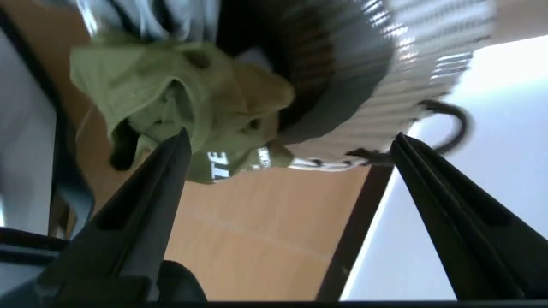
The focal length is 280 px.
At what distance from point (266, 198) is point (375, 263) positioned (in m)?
0.372

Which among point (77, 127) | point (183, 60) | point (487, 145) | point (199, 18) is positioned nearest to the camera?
point (183, 60)

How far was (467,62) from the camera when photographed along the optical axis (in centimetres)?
40.9

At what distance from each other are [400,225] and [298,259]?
0.324m

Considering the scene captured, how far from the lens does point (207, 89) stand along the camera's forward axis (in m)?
0.201

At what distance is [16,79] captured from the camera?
1.565 ft

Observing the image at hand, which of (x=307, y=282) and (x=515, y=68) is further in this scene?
(x=307, y=282)

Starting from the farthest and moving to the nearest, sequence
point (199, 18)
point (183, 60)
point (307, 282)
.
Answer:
point (307, 282), point (199, 18), point (183, 60)

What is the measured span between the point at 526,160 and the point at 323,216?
1.749 feet

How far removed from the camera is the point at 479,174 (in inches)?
27.41

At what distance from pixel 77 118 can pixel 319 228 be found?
0.721 meters

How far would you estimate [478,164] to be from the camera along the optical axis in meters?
0.709

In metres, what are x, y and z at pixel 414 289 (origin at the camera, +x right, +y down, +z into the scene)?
(0.360, 0.340, 0.710)

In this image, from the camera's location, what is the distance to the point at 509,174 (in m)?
0.646

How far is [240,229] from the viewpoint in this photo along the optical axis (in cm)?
78.5

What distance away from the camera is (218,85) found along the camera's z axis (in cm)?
20.7

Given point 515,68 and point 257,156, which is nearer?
point 257,156

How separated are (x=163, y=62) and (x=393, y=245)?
0.803 meters

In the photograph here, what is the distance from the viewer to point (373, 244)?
2.776 ft

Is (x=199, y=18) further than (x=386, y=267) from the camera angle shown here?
No

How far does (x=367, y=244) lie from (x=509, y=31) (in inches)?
26.96

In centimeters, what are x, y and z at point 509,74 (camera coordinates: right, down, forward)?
(61.3, -21.3, 71.8)

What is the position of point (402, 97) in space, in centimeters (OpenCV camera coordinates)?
(19.8, -9.1, 42.9)
